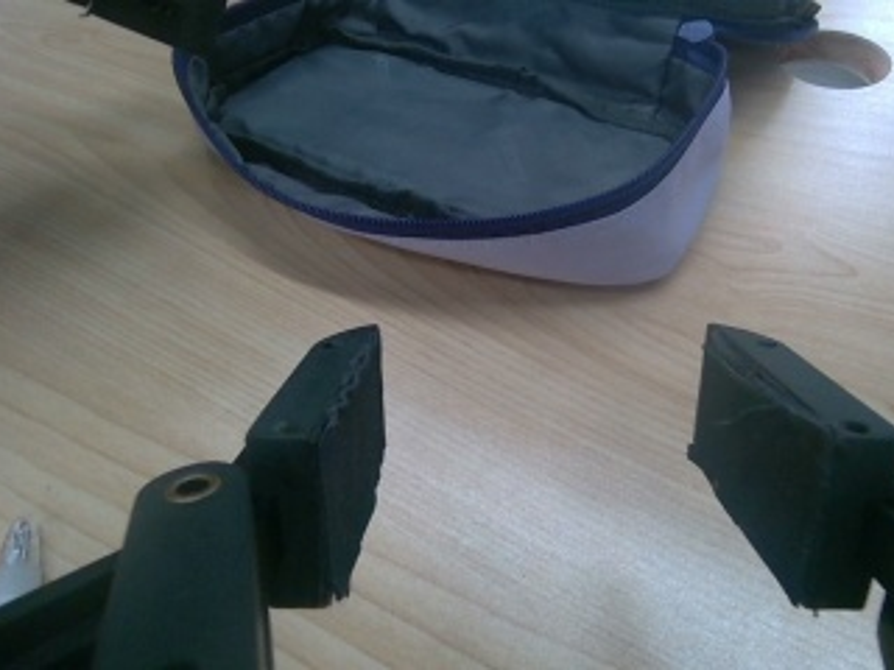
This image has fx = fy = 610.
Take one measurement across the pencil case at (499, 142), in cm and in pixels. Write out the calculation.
Physical size ≈ 18.3 cm
Edges: (210, 142), (724, 142)
Apparent size = 724 - 210 = 514 px
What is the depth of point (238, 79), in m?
0.274
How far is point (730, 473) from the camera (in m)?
0.093
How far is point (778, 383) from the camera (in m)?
0.083
